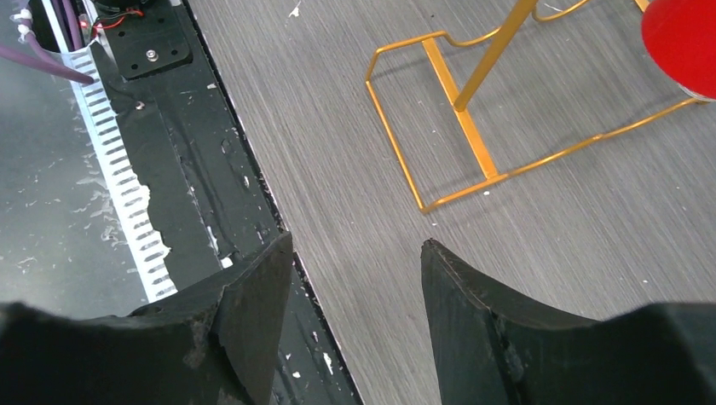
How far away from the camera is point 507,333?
0.202 feet

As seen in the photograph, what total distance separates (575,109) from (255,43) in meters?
0.346

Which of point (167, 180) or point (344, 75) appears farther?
point (344, 75)

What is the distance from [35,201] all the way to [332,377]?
30.9 cm

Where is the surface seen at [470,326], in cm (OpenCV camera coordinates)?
(2.5, 2.8, 8.2)

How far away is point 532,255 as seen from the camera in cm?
35.0

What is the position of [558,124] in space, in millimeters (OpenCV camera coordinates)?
(211, -82, 383)

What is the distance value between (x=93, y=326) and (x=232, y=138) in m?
0.337

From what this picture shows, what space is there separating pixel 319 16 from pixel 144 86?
0.193 metres

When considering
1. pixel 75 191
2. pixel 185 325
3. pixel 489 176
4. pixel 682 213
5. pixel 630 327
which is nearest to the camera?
pixel 630 327

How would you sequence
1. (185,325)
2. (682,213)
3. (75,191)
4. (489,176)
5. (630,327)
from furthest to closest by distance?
1. (682,213)
2. (75,191)
3. (489,176)
4. (185,325)
5. (630,327)

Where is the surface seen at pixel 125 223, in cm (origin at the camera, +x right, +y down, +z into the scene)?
(-21.0, 1.9, 33.2)

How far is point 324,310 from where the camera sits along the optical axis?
32.7 centimetres

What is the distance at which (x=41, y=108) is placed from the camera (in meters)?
0.352

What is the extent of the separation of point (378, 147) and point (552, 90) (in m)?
0.202

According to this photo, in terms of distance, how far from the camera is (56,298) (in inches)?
12.37

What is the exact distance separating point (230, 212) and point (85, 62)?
21.5 cm

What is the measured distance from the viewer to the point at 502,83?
39.1 centimetres

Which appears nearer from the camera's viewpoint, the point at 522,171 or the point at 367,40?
the point at 522,171

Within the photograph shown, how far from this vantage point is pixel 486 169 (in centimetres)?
31.5

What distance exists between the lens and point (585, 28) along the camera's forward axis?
0.413 metres

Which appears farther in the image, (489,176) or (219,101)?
(219,101)

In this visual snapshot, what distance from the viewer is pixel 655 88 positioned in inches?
15.76
